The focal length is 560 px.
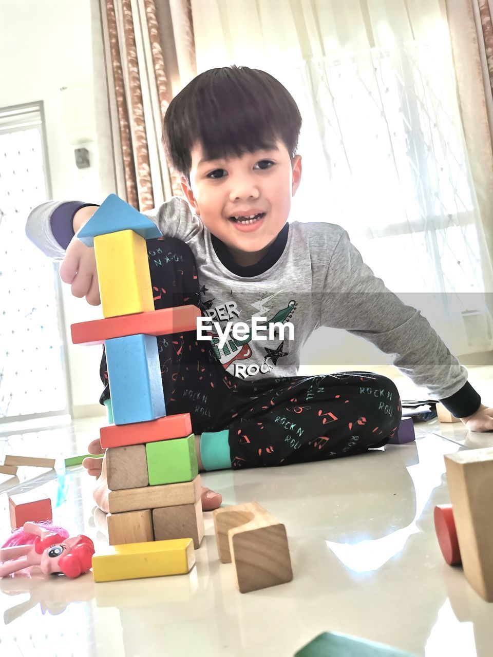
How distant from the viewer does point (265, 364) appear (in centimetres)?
106

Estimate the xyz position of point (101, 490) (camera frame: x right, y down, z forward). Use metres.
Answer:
(-0.19, 0.21, 0.72)

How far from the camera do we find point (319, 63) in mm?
2721

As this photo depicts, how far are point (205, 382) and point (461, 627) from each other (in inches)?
28.2

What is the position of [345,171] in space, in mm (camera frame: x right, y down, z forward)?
(479, -762, 2699)

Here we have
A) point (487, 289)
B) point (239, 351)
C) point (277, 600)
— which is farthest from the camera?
point (487, 289)

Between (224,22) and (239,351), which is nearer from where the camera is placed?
(239,351)

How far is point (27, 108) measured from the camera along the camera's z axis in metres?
3.04

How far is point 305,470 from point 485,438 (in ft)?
1.00

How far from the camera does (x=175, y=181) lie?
8.53ft

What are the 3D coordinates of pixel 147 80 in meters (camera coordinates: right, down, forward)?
(-0.48, -1.19, 2.68)

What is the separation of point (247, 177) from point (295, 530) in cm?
62

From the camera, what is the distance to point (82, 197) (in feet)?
9.55

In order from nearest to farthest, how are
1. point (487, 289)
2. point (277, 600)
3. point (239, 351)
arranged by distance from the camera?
point (277, 600) → point (239, 351) → point (487, 289)

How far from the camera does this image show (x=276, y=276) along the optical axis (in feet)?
3.45

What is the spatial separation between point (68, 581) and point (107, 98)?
268cm

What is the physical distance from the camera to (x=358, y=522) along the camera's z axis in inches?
21.0

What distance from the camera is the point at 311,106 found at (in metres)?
2.72

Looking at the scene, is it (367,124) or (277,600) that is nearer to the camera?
(277,600)

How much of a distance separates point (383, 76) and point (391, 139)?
0.32 metres

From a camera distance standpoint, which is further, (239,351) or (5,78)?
(5,78)

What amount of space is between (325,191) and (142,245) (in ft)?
7.45

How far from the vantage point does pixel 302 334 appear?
1098 millimetres
